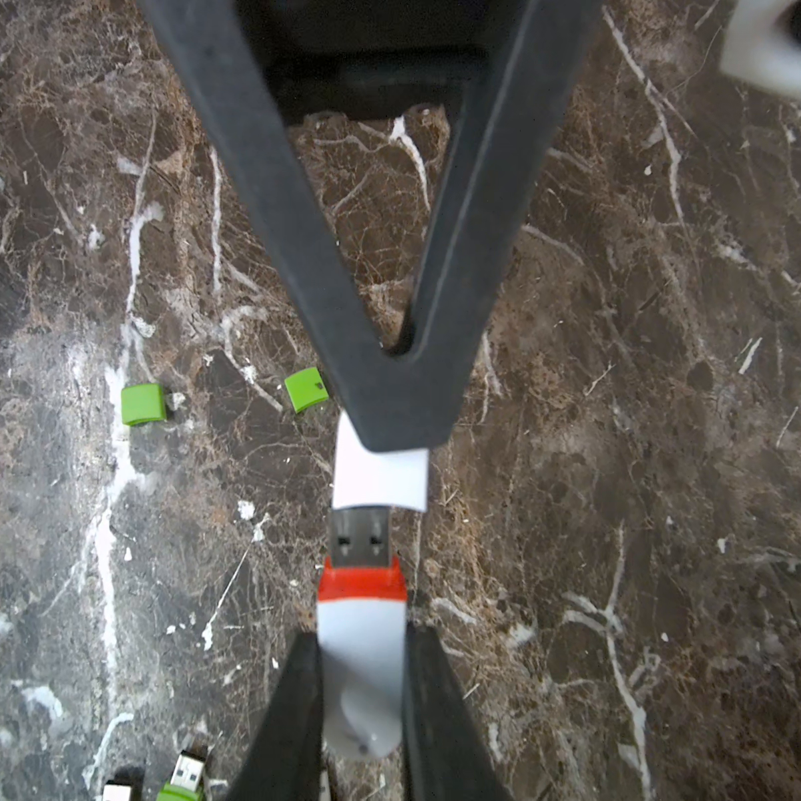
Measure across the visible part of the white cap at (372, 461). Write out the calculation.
True size ≈ 1.7 cm
Edges: (334, 459), (428, 466)
Size in pixels = sqrt((428 - 334)^2 + (466 - 459)^2) = 94 px
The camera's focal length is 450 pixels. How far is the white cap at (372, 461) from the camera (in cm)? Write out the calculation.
Distance = focal length * true size / size in pixels = 450 * 1.7 / 94 = 8.1 cm
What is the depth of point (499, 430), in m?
0.241
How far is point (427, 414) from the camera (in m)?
0.075
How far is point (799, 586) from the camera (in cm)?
24.2
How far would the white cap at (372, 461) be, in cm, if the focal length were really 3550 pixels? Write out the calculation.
Distance = focal length * true size / size in pixels = 3550 * 1.7 / 94 = 64.2 cm
